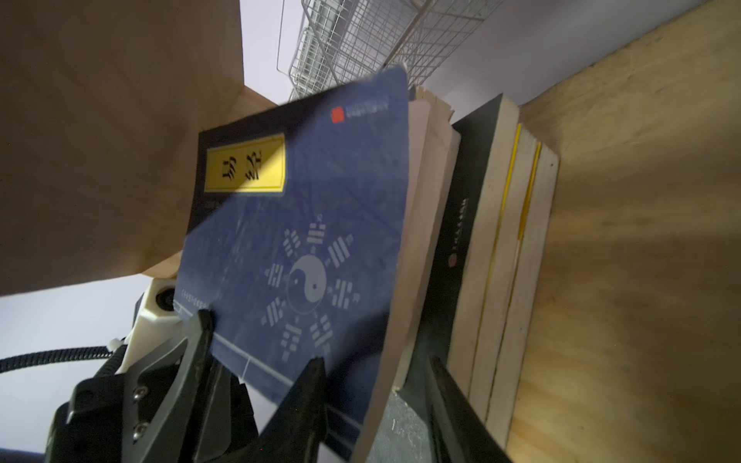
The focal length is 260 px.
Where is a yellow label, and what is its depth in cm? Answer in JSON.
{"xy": [245, 168], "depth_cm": 14.3}
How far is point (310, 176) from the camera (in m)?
0.112
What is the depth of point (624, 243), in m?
0.102
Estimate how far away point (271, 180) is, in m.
0.129
